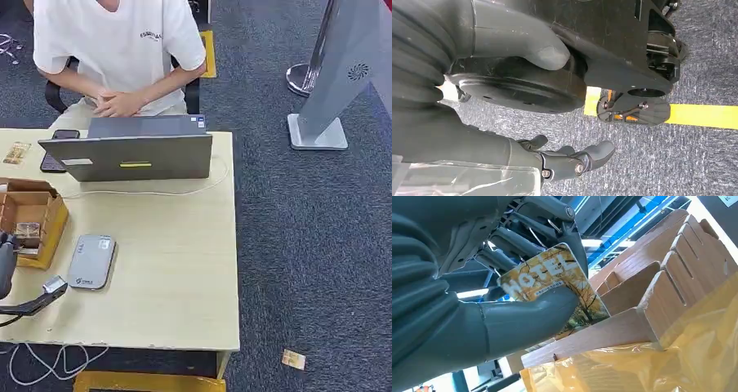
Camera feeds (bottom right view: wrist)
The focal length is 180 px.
For the spot at (701, 355) versus the spot at (648, 254), closer to the camera is the spot at (701, 355).
The spot at (668, 332) is at a depth of 0.07 m.
The photo places the spot at (695, 308) at a depth of 0.08 m.
Relative to the camera, the spot at (706, 269) sits at a depth of 0.11 m.
The spot at (701, 355) and the spot at (706, 269) are 0.06 m apart.
The spot at (676, 325) sits 0.07 m from the camera.
